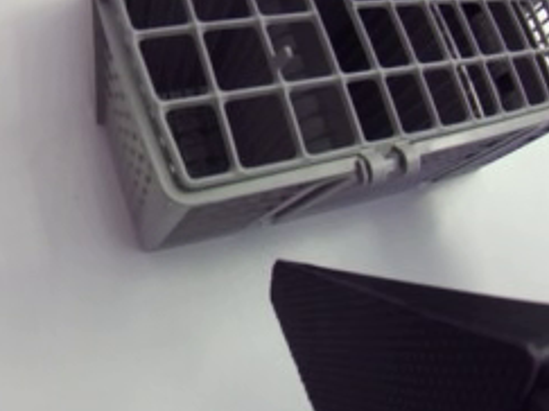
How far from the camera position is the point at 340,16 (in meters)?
0.145

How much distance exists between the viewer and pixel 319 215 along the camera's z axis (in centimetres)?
25.5

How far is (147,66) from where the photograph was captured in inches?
4.80

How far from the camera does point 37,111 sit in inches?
8.67

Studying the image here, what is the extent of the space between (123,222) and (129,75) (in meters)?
0.121

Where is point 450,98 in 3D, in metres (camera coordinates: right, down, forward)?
(0.056, -0.030, 0.149)

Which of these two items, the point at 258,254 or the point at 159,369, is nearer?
the point at 159,369

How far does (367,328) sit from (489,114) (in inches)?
4.06

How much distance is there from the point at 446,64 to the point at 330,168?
0.181 ft

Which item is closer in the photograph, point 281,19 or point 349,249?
point 281,19

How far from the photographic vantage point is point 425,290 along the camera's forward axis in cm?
8.0

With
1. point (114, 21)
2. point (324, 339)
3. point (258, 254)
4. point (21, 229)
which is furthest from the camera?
point (258, 254)

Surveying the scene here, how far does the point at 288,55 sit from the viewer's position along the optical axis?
0.404 ft

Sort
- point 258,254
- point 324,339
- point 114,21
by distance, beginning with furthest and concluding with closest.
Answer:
1. point 258,254
2. point 114,21
3. point 324,339

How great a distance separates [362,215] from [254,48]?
0.150 meters

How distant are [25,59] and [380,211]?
19.8 centimetres

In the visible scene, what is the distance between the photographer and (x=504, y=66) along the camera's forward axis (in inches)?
6.23

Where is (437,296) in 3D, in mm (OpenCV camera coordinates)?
(26, 14, 76)

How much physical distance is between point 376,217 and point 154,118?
0.176m

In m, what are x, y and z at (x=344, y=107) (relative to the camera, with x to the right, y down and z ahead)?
(0.019, -0.024, 0.129)

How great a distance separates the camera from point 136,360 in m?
0.213

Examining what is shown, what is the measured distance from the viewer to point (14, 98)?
21.8cm
